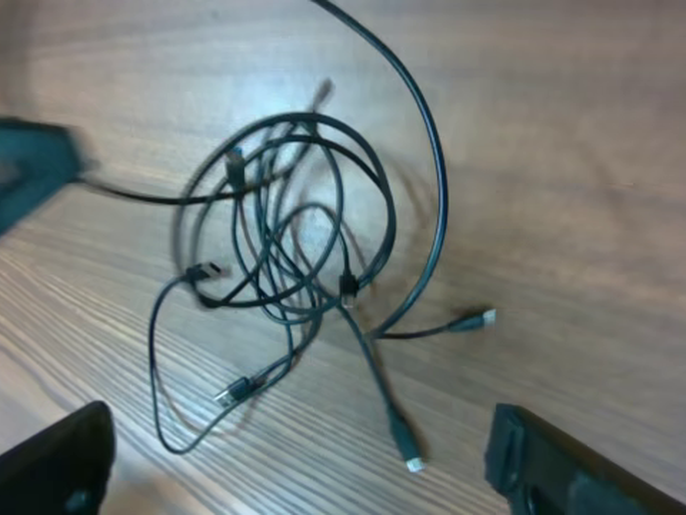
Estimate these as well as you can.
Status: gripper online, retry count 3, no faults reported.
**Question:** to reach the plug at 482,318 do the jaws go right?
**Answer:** Yep

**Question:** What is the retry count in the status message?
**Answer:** The retry count is 3.

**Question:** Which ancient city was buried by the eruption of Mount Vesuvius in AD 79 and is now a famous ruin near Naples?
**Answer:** Pompeii

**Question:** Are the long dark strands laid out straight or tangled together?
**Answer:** They are tangled together in loose loops.

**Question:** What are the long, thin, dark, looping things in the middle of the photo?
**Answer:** Cables

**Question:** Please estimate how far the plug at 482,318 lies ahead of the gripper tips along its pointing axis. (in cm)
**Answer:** About 16.6 centimeters

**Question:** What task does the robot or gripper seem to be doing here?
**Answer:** It seems to be picking up or untangling a bunch of cables.

